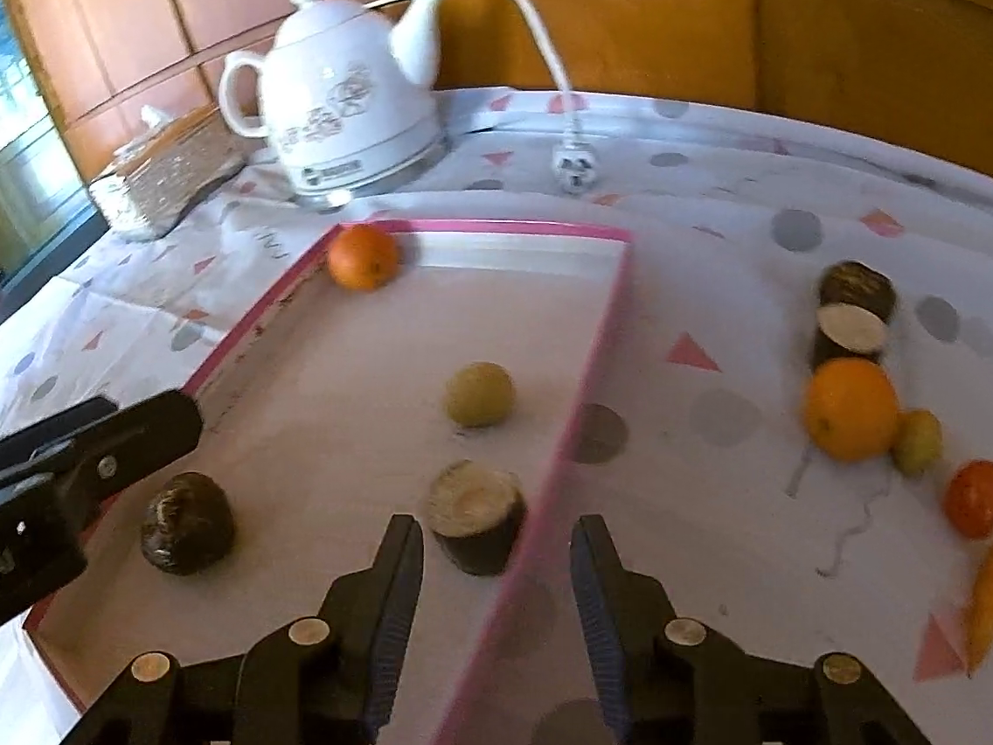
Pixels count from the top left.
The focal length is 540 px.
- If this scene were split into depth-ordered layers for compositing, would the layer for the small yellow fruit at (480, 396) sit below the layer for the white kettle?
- no
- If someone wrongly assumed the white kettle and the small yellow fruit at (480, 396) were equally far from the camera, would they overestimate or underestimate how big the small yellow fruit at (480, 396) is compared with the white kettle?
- overestimate
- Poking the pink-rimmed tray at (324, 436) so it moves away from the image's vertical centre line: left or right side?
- right
